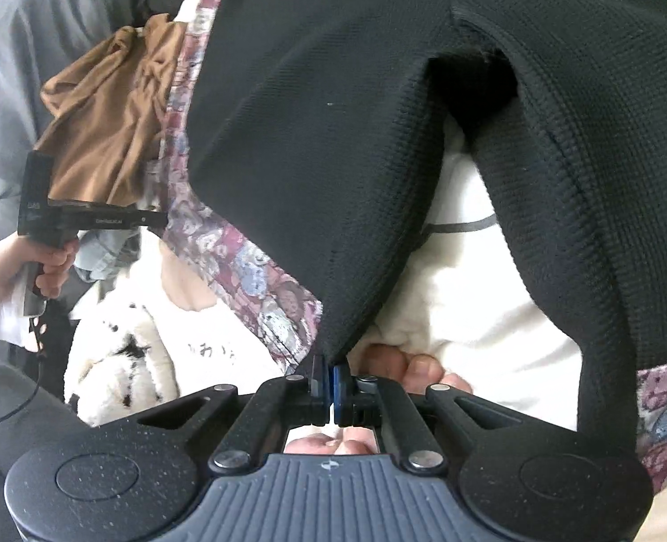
Find the black knit garment. Give the pixel, then the depth in cm. Write "n/a" for anything that's not in the picture.
=> x=335, y=161, 15.6 centimetres
